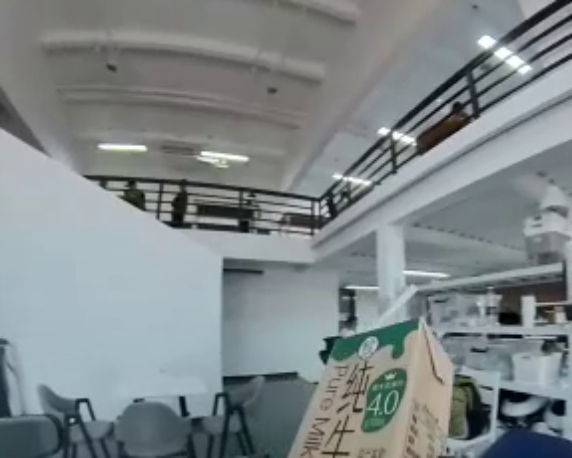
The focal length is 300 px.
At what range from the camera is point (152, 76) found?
5.777m

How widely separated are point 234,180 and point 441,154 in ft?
22.320

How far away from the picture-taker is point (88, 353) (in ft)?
9.410

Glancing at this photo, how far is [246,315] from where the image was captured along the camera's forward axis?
5.470 m

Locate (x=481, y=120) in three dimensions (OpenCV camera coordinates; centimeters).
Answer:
(138.1, -89.1, 198.5)

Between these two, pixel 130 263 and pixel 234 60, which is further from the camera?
pixel 234 60

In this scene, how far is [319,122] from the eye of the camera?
5847mm

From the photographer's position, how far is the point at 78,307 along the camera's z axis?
2.977 meters

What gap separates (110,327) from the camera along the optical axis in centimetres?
301.6

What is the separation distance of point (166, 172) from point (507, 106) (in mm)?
7738

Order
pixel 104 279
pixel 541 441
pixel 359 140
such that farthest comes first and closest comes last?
pixel 359 140 → pixel 104 279 → pixel 541 441

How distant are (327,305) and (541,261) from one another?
4.740 metres

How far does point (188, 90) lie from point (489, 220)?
5.914 m

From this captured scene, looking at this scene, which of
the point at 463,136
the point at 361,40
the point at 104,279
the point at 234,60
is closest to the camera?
the point at 463,136

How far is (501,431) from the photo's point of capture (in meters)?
1.407

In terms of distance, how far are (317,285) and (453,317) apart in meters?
3.957

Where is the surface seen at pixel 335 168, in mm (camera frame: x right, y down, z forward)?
(1288, -1653, 8244)

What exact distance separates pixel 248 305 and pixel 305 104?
165.98 inches

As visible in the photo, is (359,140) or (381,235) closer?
(381,235)

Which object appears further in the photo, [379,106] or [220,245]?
[379,106]

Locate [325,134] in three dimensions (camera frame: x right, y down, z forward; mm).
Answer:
(679, -1739, 5626)

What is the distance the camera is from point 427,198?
8.530 feet

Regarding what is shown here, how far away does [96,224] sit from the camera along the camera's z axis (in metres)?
3.265
